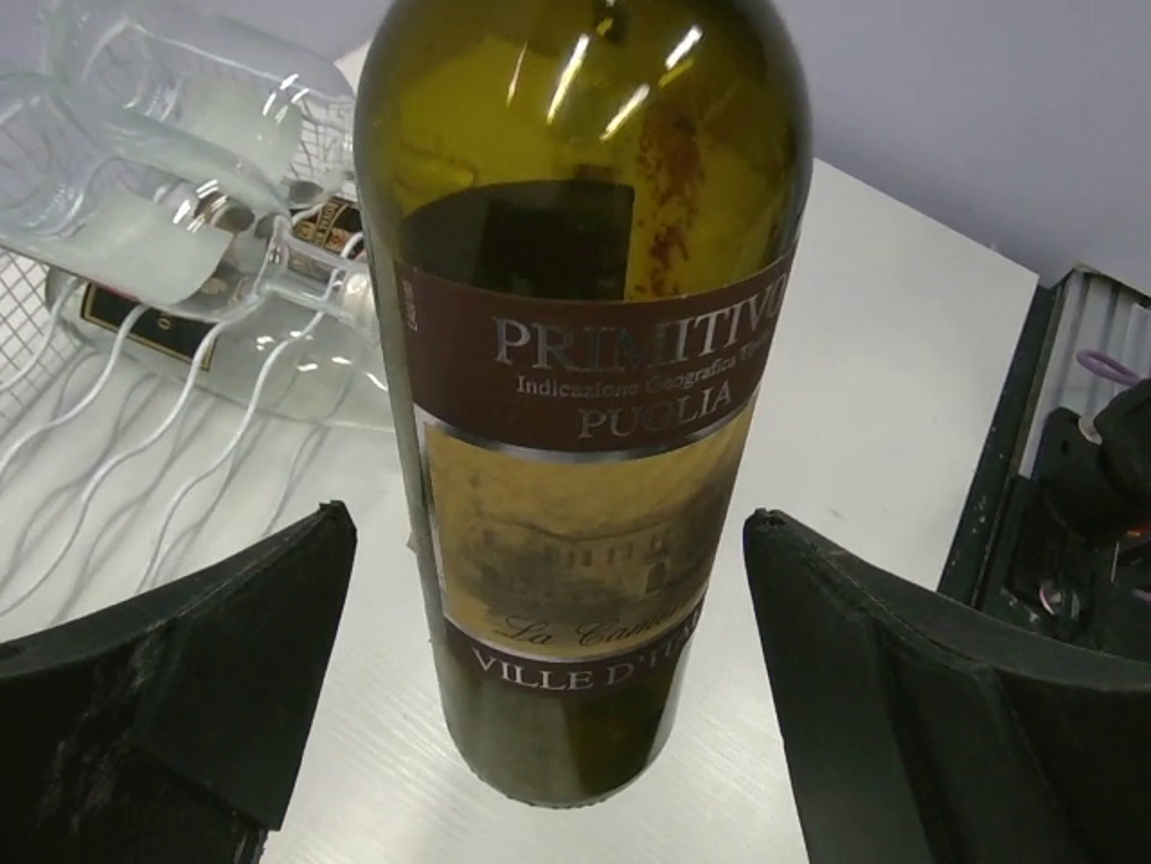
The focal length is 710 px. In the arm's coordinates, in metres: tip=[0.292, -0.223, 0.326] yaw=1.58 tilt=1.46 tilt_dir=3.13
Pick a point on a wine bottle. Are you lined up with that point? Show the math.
Wine bottle: pixel (585, 170)
Where the gripper would land, going straight down: (550, 529)
Error right in the picture ≈ -0.004 m
Error up in the picture ≈ 0.015 m
Picture right, in the arm's axes = (cos(yaw), sin(yaw)) = (cos(1.58), sin(1.58)) = (-0.009, 1.000)
Picture up, in the arm's axes = (-sin(yaw), cos(yaw)) = (-1.000, -0.009)
Move = error right · picture right + error up · picture up = -0.004 · (-0.009, 1.000) + 0.015 · (-1.000, -0.009) = (-0.015, -0.004) m
Target = tip + move = (0.292, -0.223) + (-0.015, -0.004) = (0.277, -0.227) m
Length of the move = √((-0.015)² + (-0.004)²) = 0.016 m
Lined up (within 0.02 m)? 0.016 < 0.02, so yes
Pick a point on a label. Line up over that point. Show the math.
Label: pixel (169, 333)
Where the gripper would land, going straight down: (550, 529)
Error right in the picture ≈ -0.211 m
Error up in the picture ≈ 0.219 m
Picture right, in the arm's axes = (cos(yaw), sin(yaw)) = (cos(1.58), sin(1.58)) = (-0.009, 1.000)
Picture up, in the arm's axes = (-sin(yaw), cos(yaw)) = (-1.000, -0.009)
Move = error right · picture right + error up · picture up = -0.211 · (-0.009, 1.000) + 0.219 · (-1.000, -0.009) = (-0.217, -0.213) m
Target = tip + move = (0.292, -0.223) + (-0.217, -0.213) = (0.075, -0.436) m
Length of the move = √((-0.217)² + (-0.213)²) = 0.304 m
Lined up to begin with (within 0.02 m)? 0.304 ≥ 0.02, so no
